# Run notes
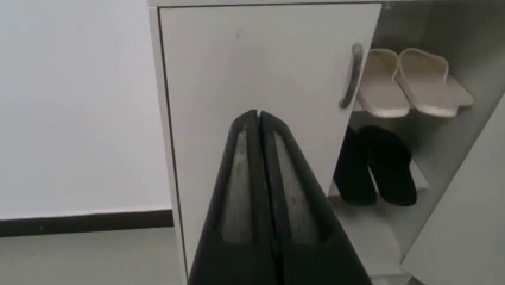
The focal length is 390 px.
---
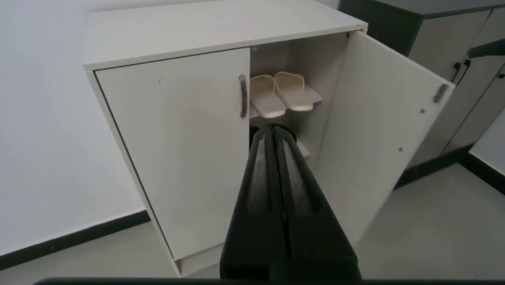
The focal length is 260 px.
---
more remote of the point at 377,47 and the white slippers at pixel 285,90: the white slippers at pixel 285,90
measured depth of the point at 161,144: 17.6in
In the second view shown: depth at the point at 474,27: 24.0in
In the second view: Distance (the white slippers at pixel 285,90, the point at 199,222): 15.3in
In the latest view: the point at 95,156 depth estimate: 27.9in
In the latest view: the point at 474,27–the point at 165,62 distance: 28.1in
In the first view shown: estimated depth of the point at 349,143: 30.9in
